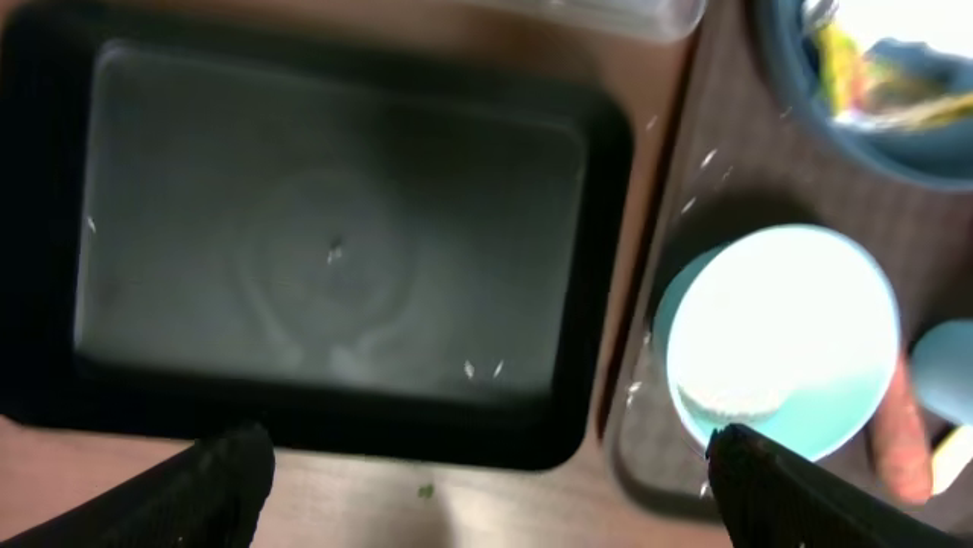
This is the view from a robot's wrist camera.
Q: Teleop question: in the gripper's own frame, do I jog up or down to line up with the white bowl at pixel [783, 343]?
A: down
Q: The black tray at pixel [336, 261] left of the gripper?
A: yep
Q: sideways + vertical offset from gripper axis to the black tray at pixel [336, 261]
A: left 7.8 centimetres and down 3.3 centimetres
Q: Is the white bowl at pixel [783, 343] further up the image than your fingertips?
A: yep
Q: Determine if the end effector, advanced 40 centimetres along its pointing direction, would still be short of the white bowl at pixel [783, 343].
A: nope
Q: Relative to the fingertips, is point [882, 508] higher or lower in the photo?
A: lower
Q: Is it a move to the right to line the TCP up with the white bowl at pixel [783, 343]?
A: yep
